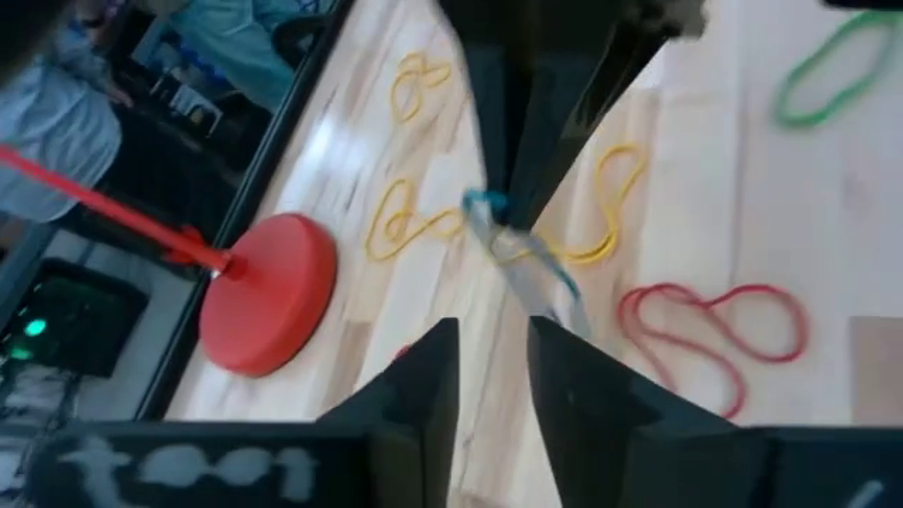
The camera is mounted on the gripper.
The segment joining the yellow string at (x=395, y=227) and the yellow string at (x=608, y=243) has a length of 172 millimetres.
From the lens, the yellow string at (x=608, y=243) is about 263 millimetres away.
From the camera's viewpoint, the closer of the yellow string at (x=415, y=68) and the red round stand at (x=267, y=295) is the red round stand.
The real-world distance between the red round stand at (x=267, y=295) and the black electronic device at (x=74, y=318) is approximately 2641 millimetres.
